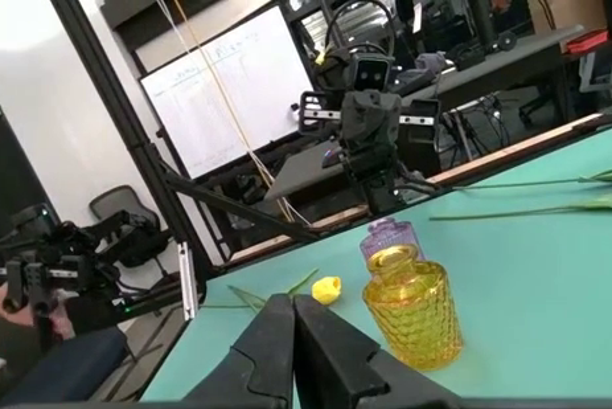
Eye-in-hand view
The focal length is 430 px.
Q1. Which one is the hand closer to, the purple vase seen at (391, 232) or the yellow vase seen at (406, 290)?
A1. yellow vase

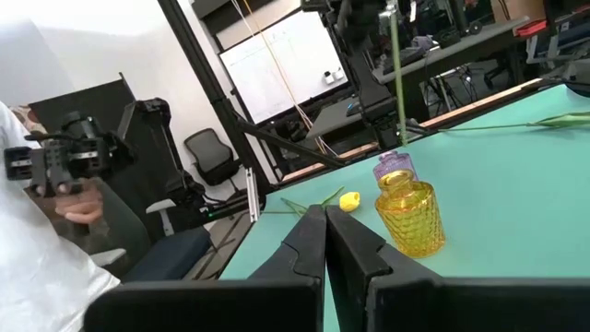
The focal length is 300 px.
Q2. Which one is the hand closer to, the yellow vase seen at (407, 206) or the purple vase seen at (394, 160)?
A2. yellow vase

